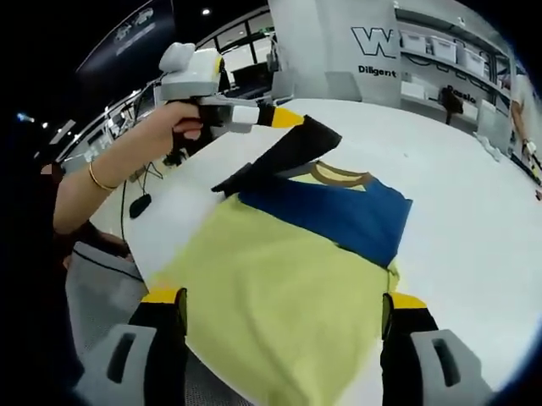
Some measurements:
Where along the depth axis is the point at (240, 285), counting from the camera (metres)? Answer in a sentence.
The depth of the point at (240, 285) is 0.23m.
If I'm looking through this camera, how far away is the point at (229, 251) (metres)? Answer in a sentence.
Seen from the camera, the point at (229, 251) lies at a depth of 0.28m.
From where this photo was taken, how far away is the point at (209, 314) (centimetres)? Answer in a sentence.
Relative to the camera, the point at (209, 314) sits at a depth of 21cm.
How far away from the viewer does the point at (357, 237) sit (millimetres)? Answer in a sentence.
Seen from the camera, the point at (357, 237) lies at a depth of 249mm.
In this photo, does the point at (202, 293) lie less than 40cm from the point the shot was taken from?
Yep
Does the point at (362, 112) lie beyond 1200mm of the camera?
Nope
